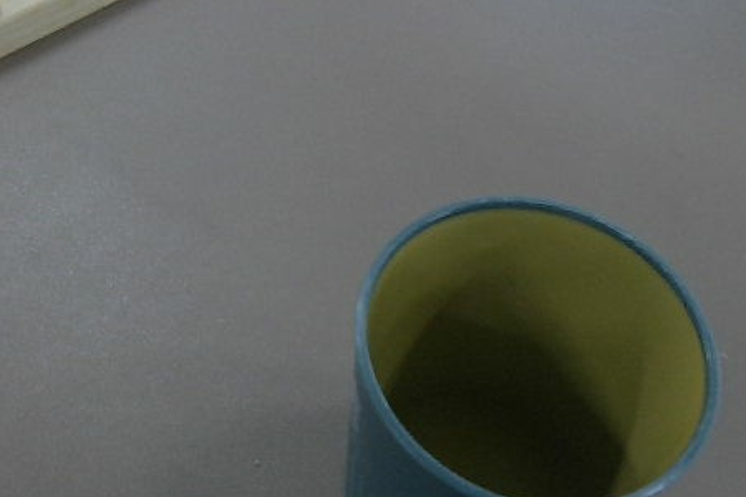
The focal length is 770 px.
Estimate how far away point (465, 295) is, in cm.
22.0
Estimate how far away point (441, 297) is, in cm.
21.7
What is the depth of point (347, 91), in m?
0.363
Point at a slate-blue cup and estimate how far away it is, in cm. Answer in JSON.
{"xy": [539, 360], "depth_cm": 23.4}
